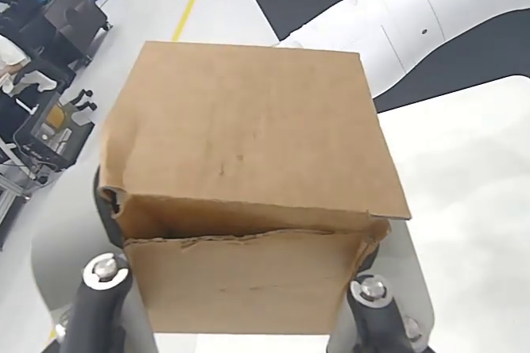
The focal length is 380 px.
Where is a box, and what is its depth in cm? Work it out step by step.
Pixel: (254, 191)
Endpoints: (101, 185), (402, 192)
Span in pixels = √((402 - 101)² + (192 - 185)²) = 301 px
Physical span ≈ 7.9 cm
Depth = focal length × physical span / span in pixels = 380 × 7.9 / 301 = 10.0 cm
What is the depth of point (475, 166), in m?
0.580
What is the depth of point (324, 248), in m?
0.102
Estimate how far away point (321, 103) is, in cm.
12.8
